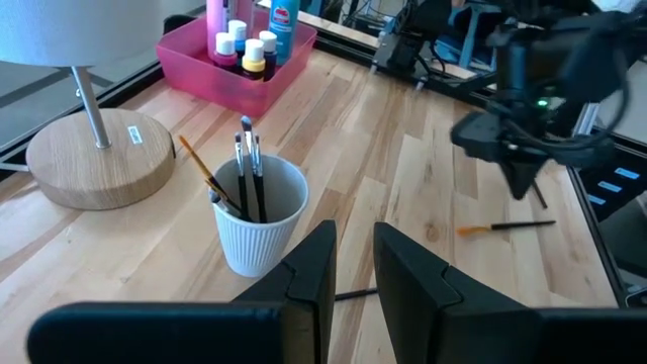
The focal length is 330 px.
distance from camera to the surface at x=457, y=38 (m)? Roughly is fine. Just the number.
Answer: 1.86
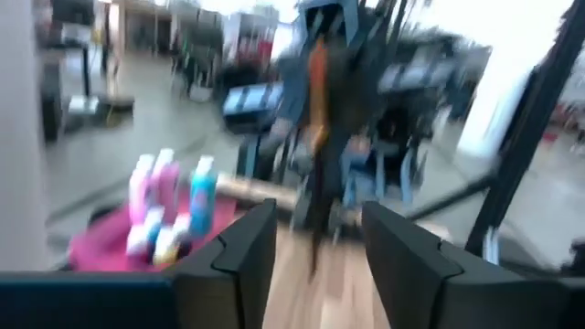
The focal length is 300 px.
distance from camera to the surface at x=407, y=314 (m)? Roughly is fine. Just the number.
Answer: 0.07
